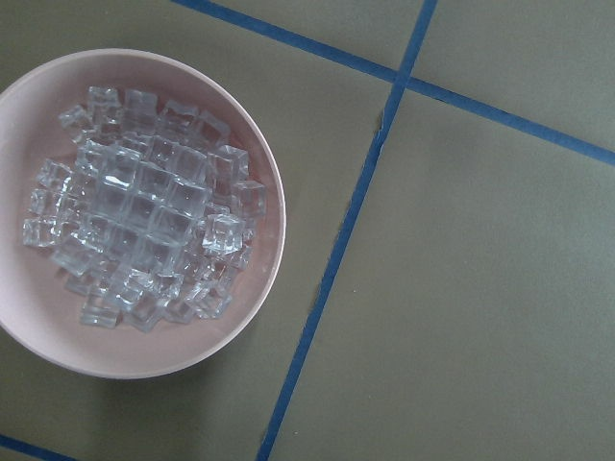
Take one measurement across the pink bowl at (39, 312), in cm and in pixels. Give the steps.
Real size: about 20.1 cm
Endpoints: (142, 52), (142, 376)
Size in the image = 376 - 52 = 324 px
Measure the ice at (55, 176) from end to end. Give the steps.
Real size: about 2.2 cm
Endpoints: (41, 169), (69, 183)
Size in the image = sqrt((69 - 41)^2 + (183 - 169)^2) = 31 px
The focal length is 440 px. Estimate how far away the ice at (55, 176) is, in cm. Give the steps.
Distance from the camera = focal length * real size / size in the image = 440 * 2.2 / 31 = 31.2 cm
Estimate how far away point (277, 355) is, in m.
0.378
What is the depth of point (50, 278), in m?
0.325
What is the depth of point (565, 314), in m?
0.379
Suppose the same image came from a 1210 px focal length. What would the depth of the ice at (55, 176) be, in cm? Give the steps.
Distance from the camera = focal length * real size / size in the image = 1210 * 2.2 / 31 = 85.9 cm
